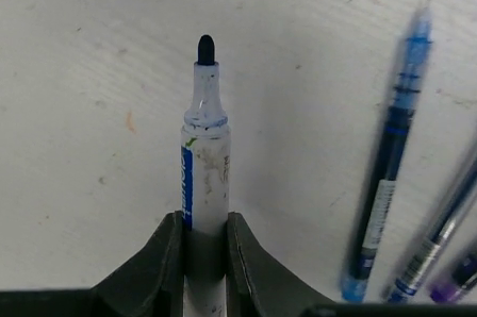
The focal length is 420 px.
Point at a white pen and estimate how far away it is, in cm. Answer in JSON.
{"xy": [206, 134], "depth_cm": 11.7}
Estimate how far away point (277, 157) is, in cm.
17.4
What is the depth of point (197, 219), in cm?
12.7
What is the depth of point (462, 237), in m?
0.17
